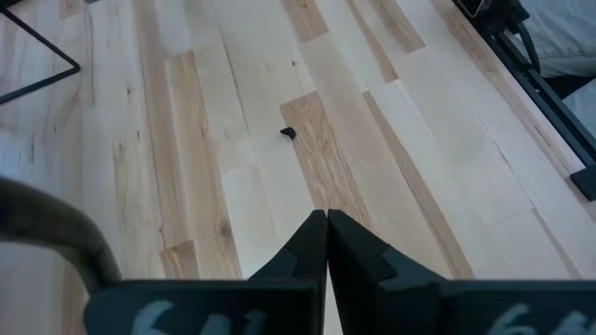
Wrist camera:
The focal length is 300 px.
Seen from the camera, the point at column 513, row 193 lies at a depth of 26.3 cm.
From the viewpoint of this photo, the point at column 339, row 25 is 37.2 cm away.
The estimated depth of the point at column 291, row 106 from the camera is 34.5 cm.
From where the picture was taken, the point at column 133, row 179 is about 35.8 cm away.
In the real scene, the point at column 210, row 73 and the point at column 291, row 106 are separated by 12.6 cm, point to point.
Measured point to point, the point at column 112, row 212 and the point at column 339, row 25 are 35.2 cm apart.
